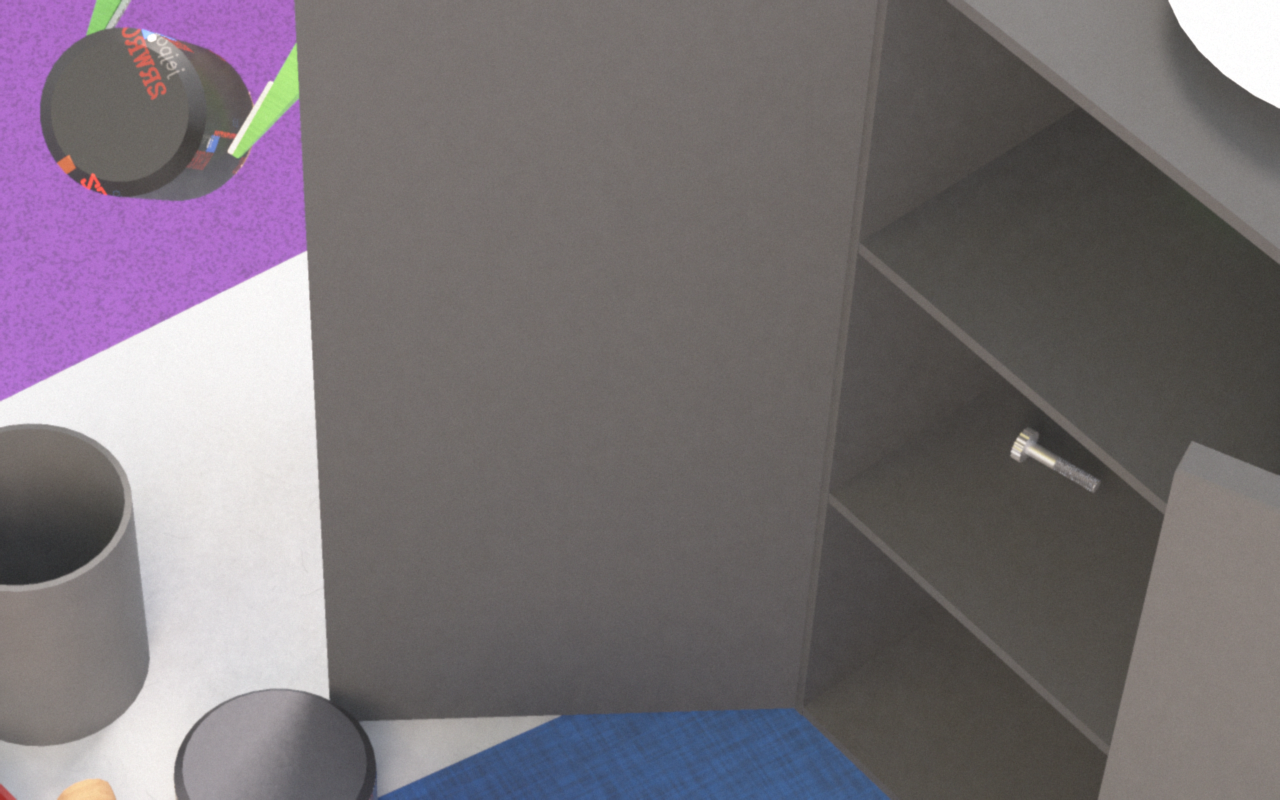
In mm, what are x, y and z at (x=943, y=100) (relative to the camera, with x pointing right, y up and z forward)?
(112, 110, 1330)

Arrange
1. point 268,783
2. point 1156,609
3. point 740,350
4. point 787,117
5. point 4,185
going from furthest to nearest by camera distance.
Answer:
point 4,185, point 268,783, point 740,350, point 787,117, point 1156,609

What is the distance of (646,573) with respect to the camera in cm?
150.4

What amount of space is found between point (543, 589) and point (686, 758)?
0.377ft

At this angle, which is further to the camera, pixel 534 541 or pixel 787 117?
pixel 534 541

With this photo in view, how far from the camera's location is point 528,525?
1.474m

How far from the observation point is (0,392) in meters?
2.806

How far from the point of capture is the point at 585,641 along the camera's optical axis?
1537mm

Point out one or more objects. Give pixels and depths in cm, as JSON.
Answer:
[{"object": "jar", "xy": [144, 115], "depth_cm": 144.7}]

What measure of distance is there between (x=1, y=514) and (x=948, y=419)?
0.414m

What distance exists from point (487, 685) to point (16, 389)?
1.326 m

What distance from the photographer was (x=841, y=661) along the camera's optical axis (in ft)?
5.177

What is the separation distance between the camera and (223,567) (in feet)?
5.339

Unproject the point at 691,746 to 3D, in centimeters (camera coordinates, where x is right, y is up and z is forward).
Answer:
(2.2, -15.1, 157.3)

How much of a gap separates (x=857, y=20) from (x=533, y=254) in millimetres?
162

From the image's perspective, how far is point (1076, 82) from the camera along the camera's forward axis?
1200 mm

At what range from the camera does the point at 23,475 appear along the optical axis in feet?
5.104
